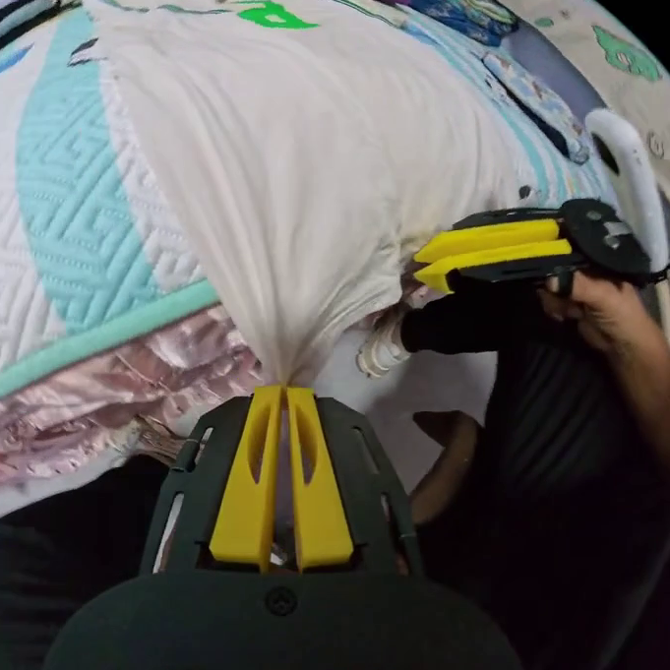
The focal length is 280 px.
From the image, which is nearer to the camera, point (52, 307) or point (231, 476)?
point (231, 476)

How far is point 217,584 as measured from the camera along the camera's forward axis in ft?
0.12

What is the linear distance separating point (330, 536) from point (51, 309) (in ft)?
0.52

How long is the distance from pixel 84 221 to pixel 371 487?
17.0 cm

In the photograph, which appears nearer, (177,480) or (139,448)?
(177,480)

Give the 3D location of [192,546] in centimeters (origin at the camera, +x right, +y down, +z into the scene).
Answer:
(-3.4, 5.1, 4.8)

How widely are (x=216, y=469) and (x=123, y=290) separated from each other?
0.11 meters

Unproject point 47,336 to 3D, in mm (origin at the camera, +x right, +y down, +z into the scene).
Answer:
(-145, -8, 93)

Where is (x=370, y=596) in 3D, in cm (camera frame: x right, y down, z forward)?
(1.0, 5.1, 3.9)

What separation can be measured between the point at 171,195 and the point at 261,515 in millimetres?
152

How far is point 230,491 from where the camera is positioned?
0.214 ft

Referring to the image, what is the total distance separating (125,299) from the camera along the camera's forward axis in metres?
0.12

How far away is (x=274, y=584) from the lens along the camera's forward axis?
0.04 meters

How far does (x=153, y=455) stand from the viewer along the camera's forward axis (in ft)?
1.16

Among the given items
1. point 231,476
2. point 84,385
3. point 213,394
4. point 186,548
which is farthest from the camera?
point 213,394

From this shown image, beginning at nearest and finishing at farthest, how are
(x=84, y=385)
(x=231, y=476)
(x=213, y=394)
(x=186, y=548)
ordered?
(x=186, y=548)
(x=231, y=476)
(x=84, y=385)
(x=213, y=394)

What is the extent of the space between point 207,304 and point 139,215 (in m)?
0.07

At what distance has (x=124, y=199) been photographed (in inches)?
4.23

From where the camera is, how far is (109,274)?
110 millimetres

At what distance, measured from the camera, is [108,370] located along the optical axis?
0.461 feet

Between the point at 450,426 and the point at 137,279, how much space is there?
0.34m

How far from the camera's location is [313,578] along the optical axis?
0.137 feet

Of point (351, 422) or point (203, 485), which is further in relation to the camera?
point (351, 422)
